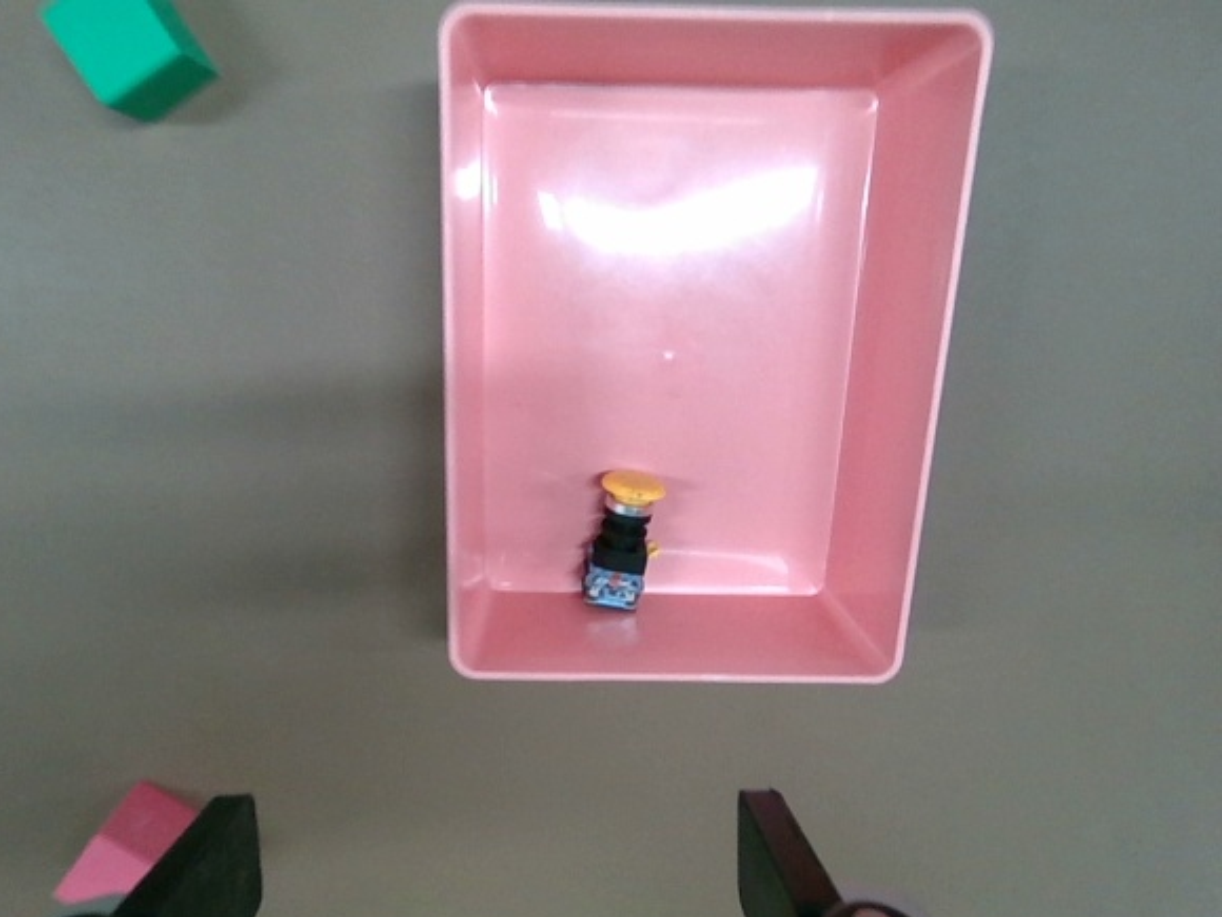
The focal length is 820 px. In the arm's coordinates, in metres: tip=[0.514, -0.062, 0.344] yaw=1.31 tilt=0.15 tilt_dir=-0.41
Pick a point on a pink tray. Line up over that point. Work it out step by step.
Pink tray: at (704, 201)
Going straight down, the gripper lands at: (542, 454)
Gap right in the picture ≈ 0.094 m
Gap up in the picture ≈ 0.146 m
Picture right, in the arm's axes = (cos(yaw), sin(yaw)) = (cos(1.31), sin(1.31)) = (0.258, 0.966)
Picture up, in the arm's axes = (-sin(yaw), cos(yaw)) = (-0.966, 0.258)
Move = gap right × picture right + gap up × picture up = 0.094 × (0.258, 0.966) + 0.146 × (-0.966, 0.258) = (-0.117, 0.128) m
New position = tip + move = (0.514, -0.062) + (-0.117, 0.128) = (0.397, 0.066) m
Length of the move = √((-0.117)² + 0.128²) = 0.173 m
Lined up already (within 0.02 m)? 0.173 ≥ 0.02, so no
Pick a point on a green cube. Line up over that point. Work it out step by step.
Green cube: at (133, 51)
Going straight down, the gripper lands at: (542, 454)
Gap right in the picture ≈ -0.195 m
Gap up in the picture ≈ 0.214 m
Picture right, in the arm's axes = (cos(yaw), sin(yaw)) = (cos(1.31), sin(1.31)) = (0.258, 0.966)
Picture up, in the arm's axes = (-sin(yaw), cos(yaw)) = (-0.966, 0.258)
Move = gap right × picture right + gap up × picture up = -0.195 × (0.258, 0.966) + 0.214 × (-0.966, 0.258) = (-0.257, -0.133) m
New position = tip + move = (0.514, -0.062) + (-0.257, -0.133) = (0.257, -0.195) m
Length of the move = √((-0.257)² + (-0.133)²) = 0.289 m
Lined up already (within 0.02 m)? 0.289 ≥ 0.02, so no
